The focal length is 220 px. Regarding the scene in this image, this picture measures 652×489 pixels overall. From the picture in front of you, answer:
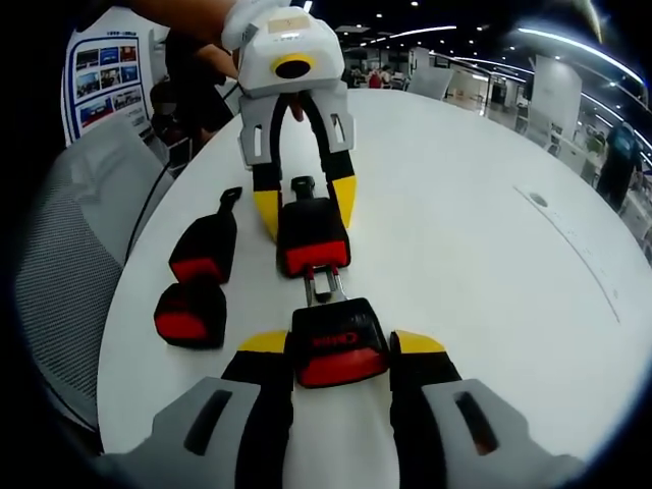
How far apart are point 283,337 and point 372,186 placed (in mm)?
216

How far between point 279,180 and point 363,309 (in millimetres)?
122

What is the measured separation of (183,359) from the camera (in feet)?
0.369

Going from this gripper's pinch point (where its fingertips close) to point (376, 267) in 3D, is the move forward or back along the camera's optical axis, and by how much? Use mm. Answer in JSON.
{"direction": "forward", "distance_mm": 46}

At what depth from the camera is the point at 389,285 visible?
0.157 metres

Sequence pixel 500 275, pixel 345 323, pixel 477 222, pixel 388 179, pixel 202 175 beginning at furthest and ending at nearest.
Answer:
pixel 202 175 > pixel 388 179 > pixel 477 222 > pixel 500 275 > pixel 345 323

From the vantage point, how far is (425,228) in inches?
7.93

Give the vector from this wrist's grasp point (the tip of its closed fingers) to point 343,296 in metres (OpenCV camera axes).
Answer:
(0.003, -0.023, 0.021)

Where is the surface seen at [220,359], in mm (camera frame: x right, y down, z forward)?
(-77, 81, 117)

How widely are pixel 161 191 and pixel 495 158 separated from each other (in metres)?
0.702

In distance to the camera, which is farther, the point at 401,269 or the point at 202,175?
the point at 202,175

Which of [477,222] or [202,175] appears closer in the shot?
[477,222]

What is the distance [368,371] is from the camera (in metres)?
0.098

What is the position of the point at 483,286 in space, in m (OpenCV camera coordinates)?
(0.126, 0.039, 0.146)

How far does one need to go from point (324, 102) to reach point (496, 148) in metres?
0.544

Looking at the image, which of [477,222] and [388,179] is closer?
[477,222]

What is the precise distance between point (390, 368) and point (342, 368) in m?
0.026

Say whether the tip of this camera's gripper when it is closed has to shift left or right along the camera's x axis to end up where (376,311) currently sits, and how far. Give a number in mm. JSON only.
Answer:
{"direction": "right", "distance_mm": 26}

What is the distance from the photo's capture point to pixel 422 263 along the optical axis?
0.170m

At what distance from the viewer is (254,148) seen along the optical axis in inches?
6.33

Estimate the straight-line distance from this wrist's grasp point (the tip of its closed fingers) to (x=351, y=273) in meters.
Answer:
0.057

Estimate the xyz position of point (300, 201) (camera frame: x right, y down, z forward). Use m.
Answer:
(-0.031, -0.037, 0.199)

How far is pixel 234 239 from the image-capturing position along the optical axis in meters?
0.189

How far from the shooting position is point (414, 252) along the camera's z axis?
0.591 feet

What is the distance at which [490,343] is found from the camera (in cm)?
11.0

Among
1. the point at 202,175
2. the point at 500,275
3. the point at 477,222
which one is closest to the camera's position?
the point at 500,275

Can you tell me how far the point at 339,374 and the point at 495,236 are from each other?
0.689ft
